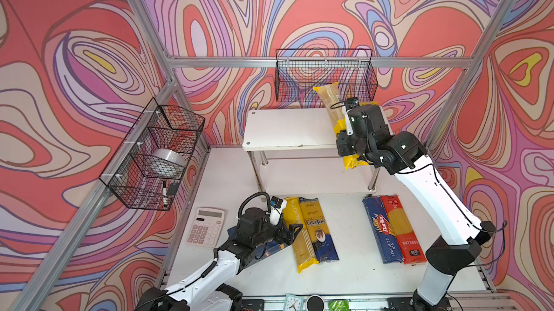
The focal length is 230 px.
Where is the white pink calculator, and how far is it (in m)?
(205, 231), 0.904 m
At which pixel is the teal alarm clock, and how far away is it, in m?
(293, 304), 0.743 m
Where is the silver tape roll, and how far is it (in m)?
(164, 154), 0.752 m
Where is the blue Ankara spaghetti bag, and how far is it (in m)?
(324, 250), 0.861 m
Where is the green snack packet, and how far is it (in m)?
(340, 309), 0.743 m
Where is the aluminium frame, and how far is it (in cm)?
(63, 254), 50.4 cm
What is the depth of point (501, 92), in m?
0.812
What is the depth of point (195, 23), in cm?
83.0
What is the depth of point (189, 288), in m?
0.466
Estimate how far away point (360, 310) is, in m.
0.765
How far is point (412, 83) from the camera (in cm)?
103.4
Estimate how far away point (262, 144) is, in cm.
75.2
